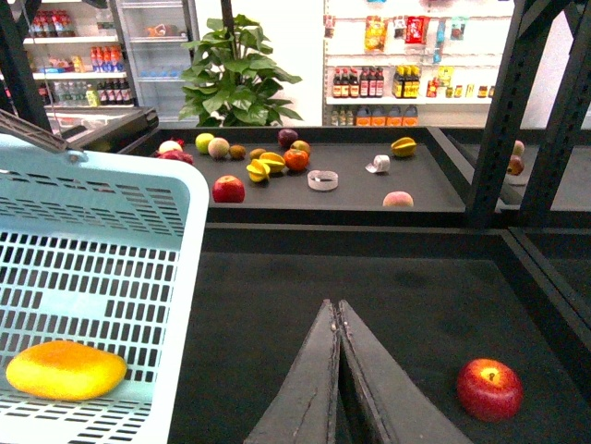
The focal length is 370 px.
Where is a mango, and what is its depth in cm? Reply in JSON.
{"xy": [66, 370], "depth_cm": 40.0}
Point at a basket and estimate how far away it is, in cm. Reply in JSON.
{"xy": [138, 173], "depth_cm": 34.2}
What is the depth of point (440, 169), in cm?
124.6
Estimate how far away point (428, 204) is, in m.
1.039
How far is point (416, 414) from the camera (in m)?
0.061
